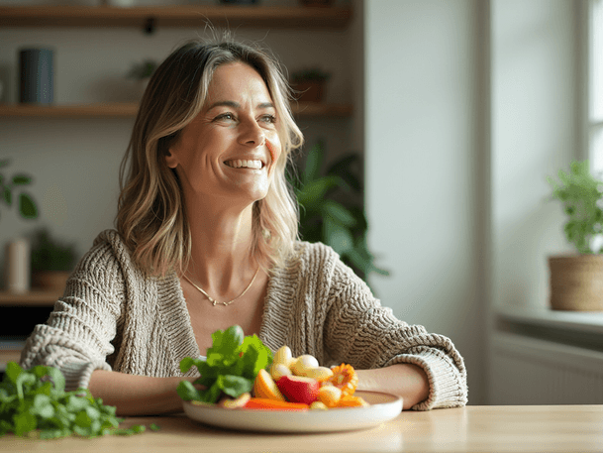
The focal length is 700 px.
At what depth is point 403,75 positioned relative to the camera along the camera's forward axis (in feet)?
10.5

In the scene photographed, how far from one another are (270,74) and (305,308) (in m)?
0.56

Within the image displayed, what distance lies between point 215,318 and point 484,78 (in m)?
2.08

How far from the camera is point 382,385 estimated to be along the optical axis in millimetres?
1167

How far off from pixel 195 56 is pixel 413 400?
3.05ft

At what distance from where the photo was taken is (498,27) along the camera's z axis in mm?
3052

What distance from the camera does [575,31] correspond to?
10.1ft

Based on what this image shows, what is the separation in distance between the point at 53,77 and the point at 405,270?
76.6 inches

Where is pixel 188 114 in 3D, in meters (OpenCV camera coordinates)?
(-0.26, -0.25, 1.58)

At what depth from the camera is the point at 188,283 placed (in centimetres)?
165

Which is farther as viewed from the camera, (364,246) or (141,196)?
(364,246)

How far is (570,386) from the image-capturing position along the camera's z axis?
93.7 inches

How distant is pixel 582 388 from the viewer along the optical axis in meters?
2.30

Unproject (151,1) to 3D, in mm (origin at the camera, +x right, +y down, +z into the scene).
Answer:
(-774, -1163, 3604)

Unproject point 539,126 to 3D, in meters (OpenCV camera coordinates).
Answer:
(1.04, -0.44, 3.07)

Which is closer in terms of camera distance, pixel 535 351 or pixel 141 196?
pixel 141 196

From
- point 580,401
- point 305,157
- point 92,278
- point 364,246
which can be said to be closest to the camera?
point 92,278

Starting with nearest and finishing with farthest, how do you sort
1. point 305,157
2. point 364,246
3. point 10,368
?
point 10,368 < point 364,246 < point 305,157

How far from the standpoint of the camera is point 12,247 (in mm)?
3290

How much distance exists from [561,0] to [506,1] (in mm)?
253

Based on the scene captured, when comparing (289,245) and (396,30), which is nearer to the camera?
(289,245)

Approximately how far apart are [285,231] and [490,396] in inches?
69.9

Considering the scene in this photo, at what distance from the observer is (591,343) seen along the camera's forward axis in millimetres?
2498
